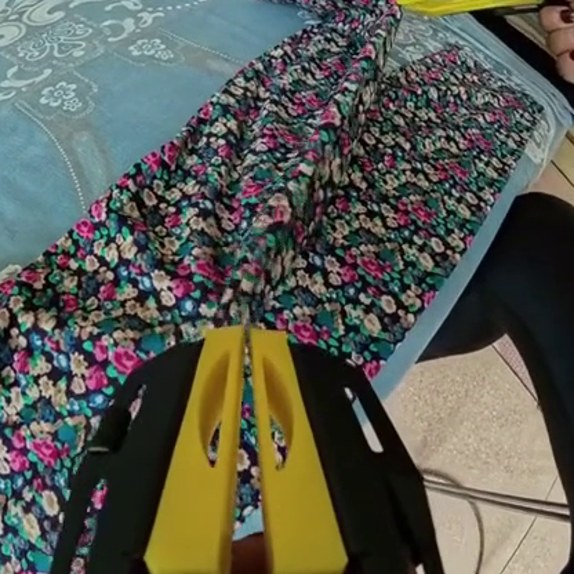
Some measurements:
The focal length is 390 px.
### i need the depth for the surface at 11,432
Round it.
0.20 metres from the camera.

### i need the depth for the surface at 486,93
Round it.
0.47 metres from the camera.

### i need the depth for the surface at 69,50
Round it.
0.38 metres from the camera.

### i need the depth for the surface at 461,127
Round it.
0.42 metres from the camera.

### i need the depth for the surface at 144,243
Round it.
0.28 metres from the camera.

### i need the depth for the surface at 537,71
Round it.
0.51 metres from the camera.

